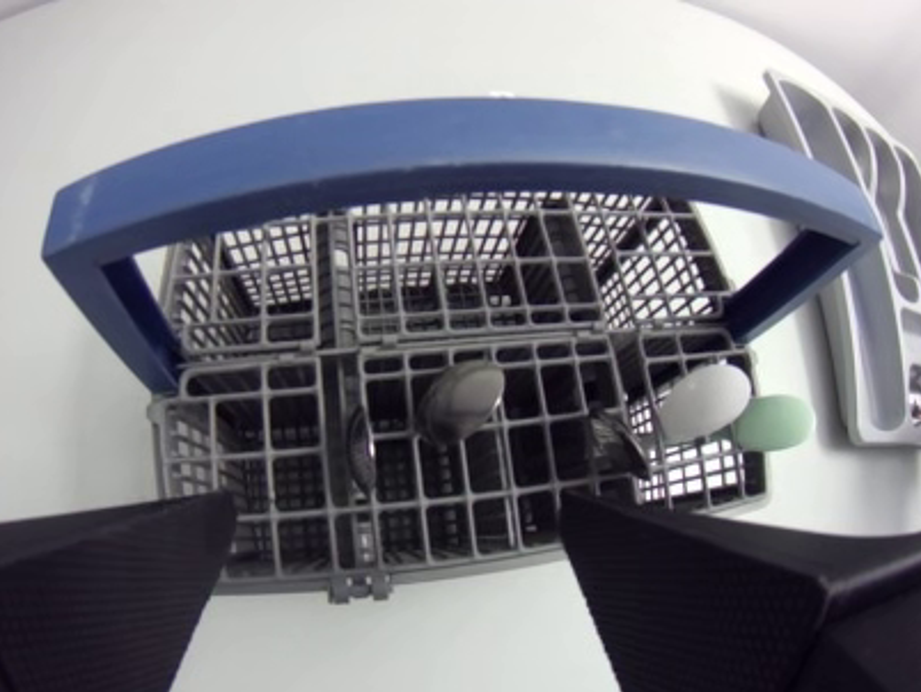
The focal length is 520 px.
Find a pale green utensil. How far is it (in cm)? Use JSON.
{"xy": [777, 425], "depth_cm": 14.9}
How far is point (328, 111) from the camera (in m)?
0.077
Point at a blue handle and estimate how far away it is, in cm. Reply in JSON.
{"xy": [466, 156], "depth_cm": 7.4}
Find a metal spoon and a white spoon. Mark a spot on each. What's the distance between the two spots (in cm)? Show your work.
Metal spoon: pixel (466, 395), depth ≈ 13.9 cm
White spoon: pixel (702, 402), depth ≈ 14.4 cm
Gap across the image ≈ 7.8 cm
Depth gap = 14.4 - 13.9 = 0.5 cm
Distance = √(gap across the image² + depth gap²) = √(7.8² + 0.5²) = 7.8 cm
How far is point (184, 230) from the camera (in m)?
0.080
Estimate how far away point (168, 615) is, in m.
0.075
